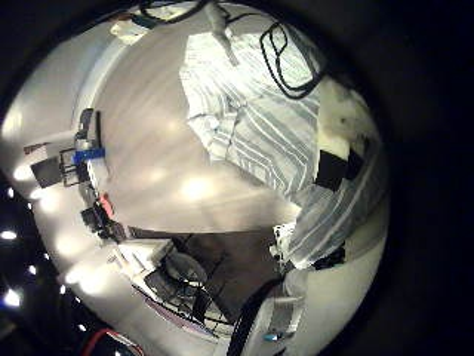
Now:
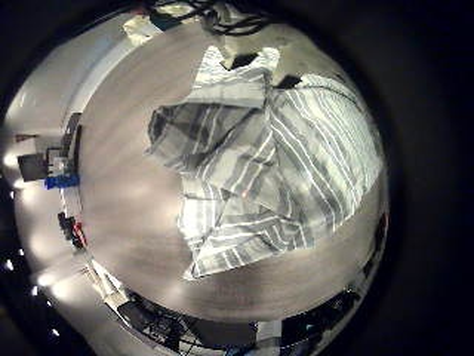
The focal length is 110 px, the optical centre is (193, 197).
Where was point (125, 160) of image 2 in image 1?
[149, 108]
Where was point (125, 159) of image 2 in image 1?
[149, 107]
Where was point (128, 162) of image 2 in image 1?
[152, 107]
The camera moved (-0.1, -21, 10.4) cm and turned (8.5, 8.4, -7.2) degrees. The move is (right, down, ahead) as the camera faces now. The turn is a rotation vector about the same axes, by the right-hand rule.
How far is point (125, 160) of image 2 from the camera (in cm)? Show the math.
In image 1: (149, 108)
Lens distortion: too large to triangulate
Estimated depth ≈ 24.1 cm
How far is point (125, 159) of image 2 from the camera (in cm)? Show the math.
In image 1: (149, 107)
Lens distortion: too large to triangulate
Estimated depth ≈ 24.1 cm
